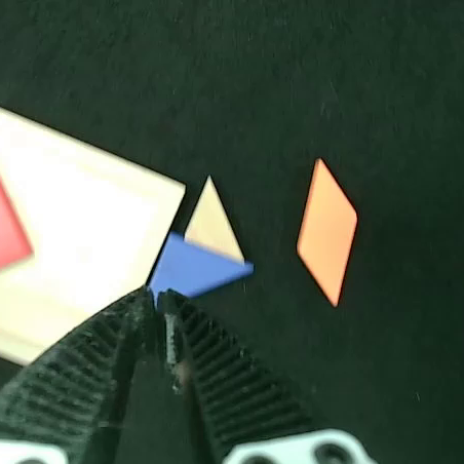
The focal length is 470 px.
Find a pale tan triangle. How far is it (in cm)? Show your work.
Location: (209, 231)
Opposite edges: (184, 236), (227, 218)
Apparent size = sqrt((227 - 184)**2 + (236 - 218)**2) = 47 px
Real size ~ 2.4 cm
Depth = focal length * real size / apparent size = 470 * 2.4 / 47 = 24.0 cm
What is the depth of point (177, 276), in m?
0.25
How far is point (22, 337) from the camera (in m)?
0.26
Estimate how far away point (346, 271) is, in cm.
25.4
